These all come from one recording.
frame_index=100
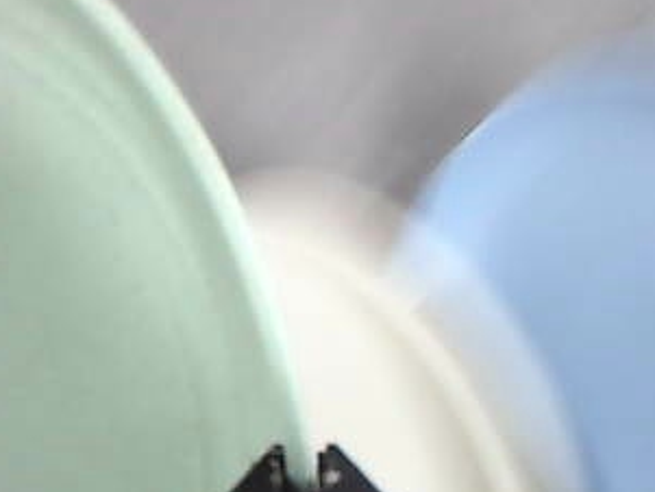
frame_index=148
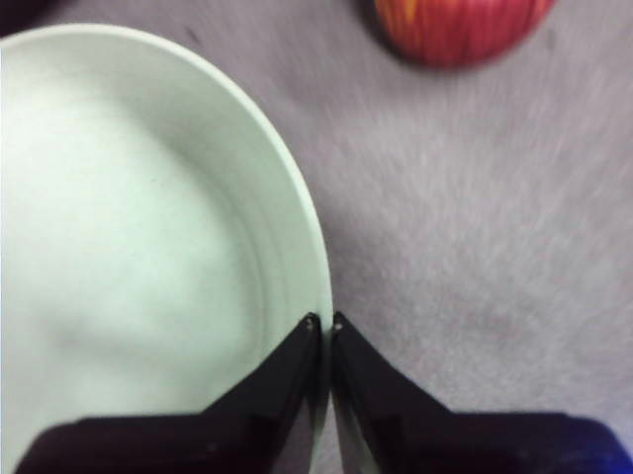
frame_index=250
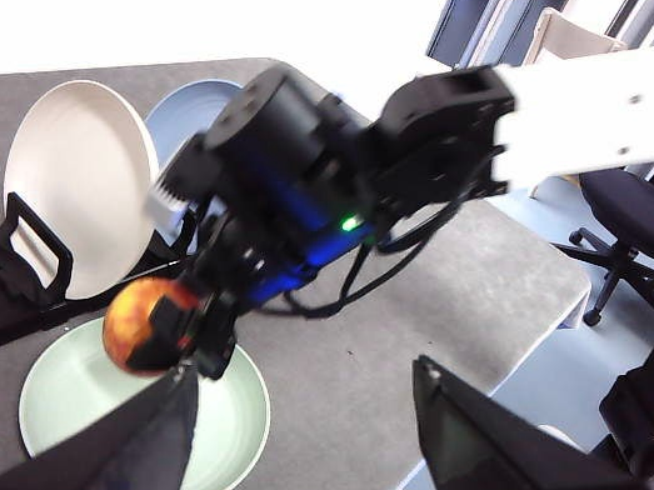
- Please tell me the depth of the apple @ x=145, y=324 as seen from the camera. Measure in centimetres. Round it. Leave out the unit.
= 32
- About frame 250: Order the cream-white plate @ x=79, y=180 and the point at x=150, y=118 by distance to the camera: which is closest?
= cream-white plate @ x=79, y=180
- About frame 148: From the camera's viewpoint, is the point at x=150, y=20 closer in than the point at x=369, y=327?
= no
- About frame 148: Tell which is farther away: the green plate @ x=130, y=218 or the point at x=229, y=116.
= green plate @ x=130, y=218
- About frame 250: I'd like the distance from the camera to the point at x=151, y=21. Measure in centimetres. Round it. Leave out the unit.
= 95
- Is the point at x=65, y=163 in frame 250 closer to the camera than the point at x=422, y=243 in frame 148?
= no
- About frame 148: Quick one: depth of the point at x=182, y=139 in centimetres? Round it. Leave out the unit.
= 16
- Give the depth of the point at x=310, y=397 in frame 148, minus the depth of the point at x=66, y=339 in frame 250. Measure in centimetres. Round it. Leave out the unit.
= -38
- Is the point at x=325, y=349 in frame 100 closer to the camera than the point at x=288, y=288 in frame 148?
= no
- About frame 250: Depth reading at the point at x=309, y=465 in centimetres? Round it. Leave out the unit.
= 50
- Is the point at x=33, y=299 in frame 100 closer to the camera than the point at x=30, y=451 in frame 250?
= yes
